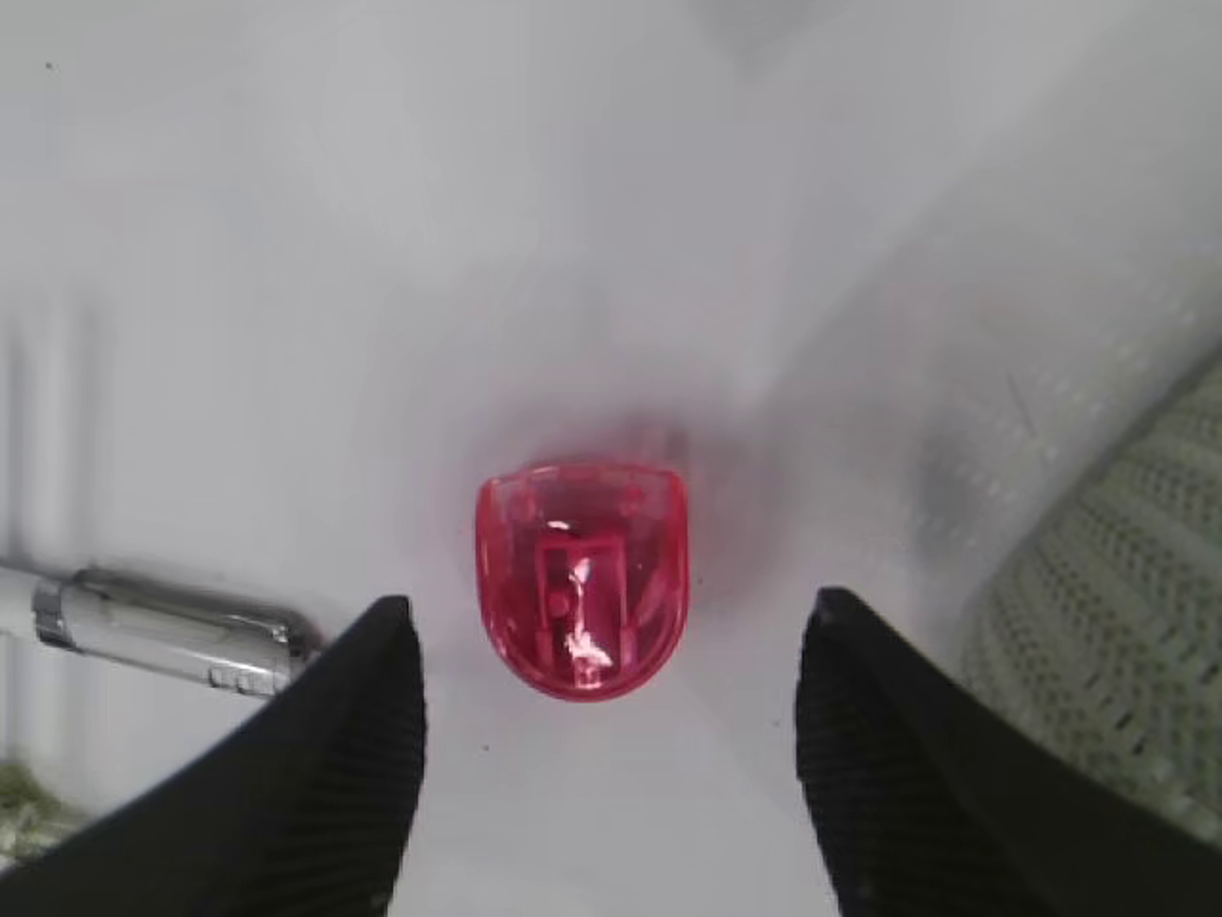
1. How far away does the red pencil sharpener @ (579, 543) sit from the point where this was shot?
About 6.3 inches
2. How wide is the red pencil sharpener @ (579, 543), so I know how far to open the claw?
About 1.4 inches
